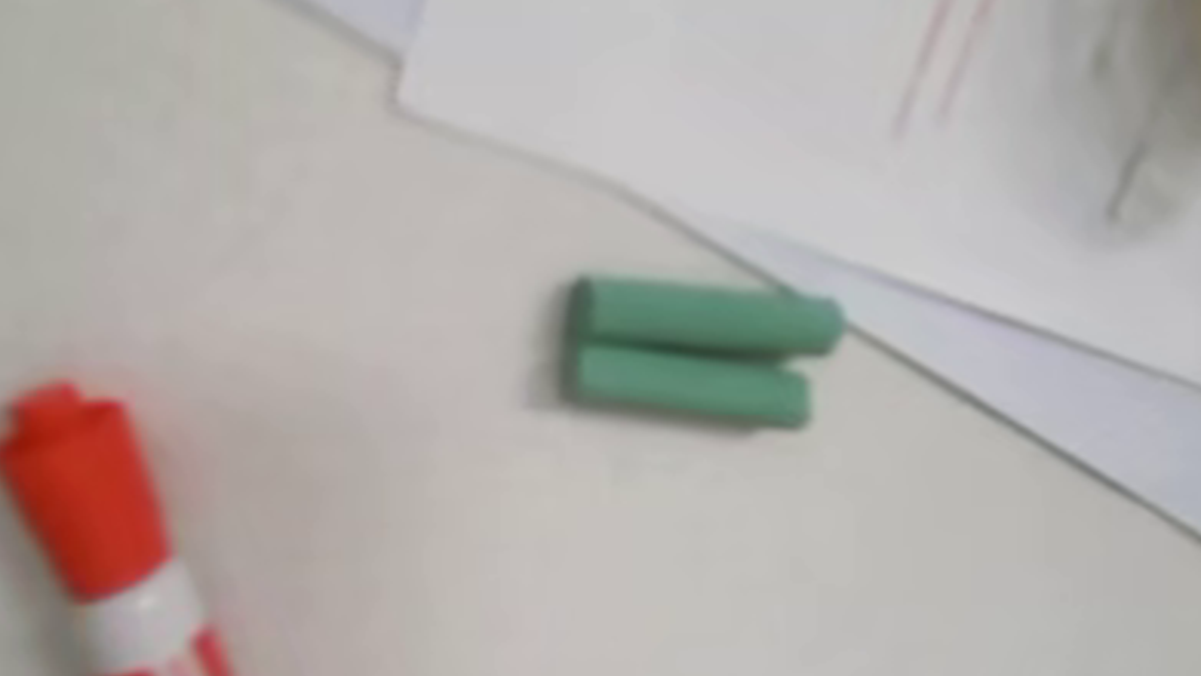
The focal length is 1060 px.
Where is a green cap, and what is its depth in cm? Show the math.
Position in the image: (612, 311)
Opposite edges: (571, 308), (844, 330)
Apparent span = sqrt((844 - 571)^2 + (330 - 308)^2) = 274 px
Real span ≈ 4.5 cm
Depth = focal length * real span / apparent span = 1060 * 4.5 / 274 = 17.4 cm
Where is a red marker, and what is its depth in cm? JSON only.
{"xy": [72, 468], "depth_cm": 14.5}
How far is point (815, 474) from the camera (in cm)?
19.2
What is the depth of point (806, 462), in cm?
19.2
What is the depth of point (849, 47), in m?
0.175
